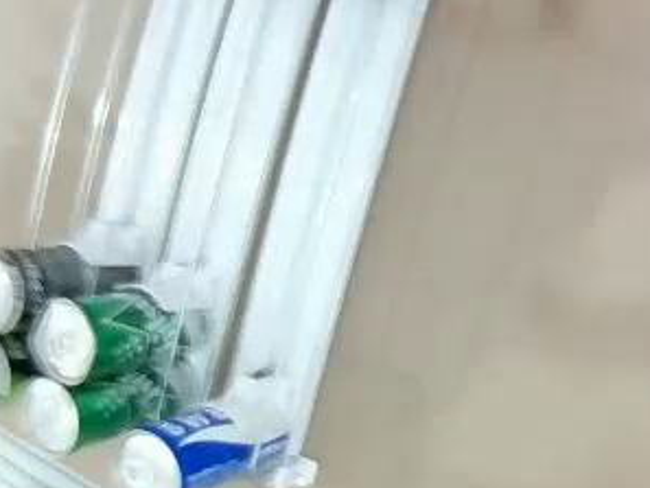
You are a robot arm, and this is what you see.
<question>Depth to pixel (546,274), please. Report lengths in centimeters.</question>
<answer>roughly 48.0 cm</answer>
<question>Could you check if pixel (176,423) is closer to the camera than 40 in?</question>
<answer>yes</answer>
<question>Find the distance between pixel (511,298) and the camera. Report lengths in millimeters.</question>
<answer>roughly 490 mm</answer>
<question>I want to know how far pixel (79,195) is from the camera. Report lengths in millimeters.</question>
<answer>roughly 642 mm</answer>
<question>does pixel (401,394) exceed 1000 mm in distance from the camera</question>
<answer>no</answer>
